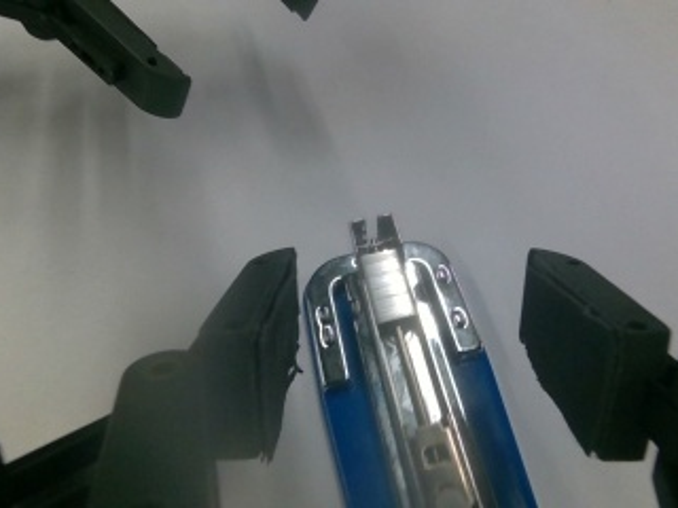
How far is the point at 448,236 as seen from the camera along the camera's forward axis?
0.191 meters

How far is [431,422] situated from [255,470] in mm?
62

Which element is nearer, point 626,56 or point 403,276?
point 403,276

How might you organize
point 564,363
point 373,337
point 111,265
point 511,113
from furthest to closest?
point 511,113 > point 111,265 > point 373,337 > point 564,363

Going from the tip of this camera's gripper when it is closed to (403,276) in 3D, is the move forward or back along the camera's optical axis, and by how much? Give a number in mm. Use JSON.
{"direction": "forward", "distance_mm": 33}

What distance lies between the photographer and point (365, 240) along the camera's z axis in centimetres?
15.1

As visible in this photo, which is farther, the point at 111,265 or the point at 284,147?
the point at 284,147

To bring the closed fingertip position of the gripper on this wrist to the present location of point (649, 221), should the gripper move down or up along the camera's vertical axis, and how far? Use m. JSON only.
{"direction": "up", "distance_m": 0.020}

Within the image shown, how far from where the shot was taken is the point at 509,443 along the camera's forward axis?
0.442 ft

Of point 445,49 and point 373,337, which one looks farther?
point 445,49

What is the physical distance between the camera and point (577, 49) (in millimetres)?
252

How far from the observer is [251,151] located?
232 mm

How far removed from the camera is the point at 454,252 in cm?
18.6

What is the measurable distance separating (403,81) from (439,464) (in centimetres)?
20.1

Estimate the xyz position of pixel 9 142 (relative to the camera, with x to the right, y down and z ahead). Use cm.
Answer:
(-17.4, -5.9, 25.5)

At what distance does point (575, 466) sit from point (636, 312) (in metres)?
0.091

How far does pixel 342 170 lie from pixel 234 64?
0.365 feet

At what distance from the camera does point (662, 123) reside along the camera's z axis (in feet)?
0.699

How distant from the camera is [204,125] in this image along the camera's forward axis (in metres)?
0.247

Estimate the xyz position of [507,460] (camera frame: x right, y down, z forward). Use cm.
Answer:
(4.9, 6.0, 13.1)

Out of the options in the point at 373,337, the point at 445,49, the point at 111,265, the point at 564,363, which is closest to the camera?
the point at 564,363

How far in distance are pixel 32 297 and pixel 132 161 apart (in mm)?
79

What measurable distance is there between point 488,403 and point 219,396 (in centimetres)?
10.0

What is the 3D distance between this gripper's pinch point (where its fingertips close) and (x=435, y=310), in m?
0.047

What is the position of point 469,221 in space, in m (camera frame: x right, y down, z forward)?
(0.056, -0.014, 0.194)

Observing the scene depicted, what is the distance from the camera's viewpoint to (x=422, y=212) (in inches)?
7.85

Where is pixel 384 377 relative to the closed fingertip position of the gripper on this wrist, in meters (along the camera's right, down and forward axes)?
(-0.003, 0.030, 0.022)
